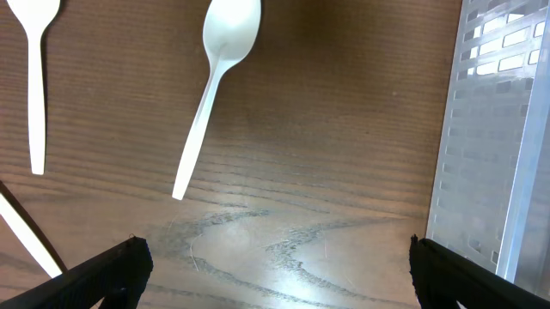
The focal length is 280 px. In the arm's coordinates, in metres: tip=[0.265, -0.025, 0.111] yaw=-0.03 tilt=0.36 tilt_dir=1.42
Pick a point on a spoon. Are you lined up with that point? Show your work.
Spoon: pixel (232, 21)
Where the gripper would land: (268, 181)
Gap right in the image: about -0.027 m
Gap up in the image: about 0.117 m
Image right, in the arm's axes = (cos(yaw), sin(yaw)) = (cos(-0.03), sin(-0.03)) = (1.000, -0.030)
Image up, in the arm's axes = (-sin(yaw), cos(yaw)) = (0.030, 1.000)
Move = gap right * image right + gap up * image up = -0.027 * (1.000, -0.030) + 0.117 * (0.030, 1.000) = (-0.023, 0.118) m
Target = tip + move = (0.265, -0.025) + (-0.023, 0.118) = (0.242, 0.093) m
Distance to move = sqrt((-0.023)^2 + 0.118^2) = 0.120 m
Lined up (within 0.02 m)? 0.120 >= 0.02, so no
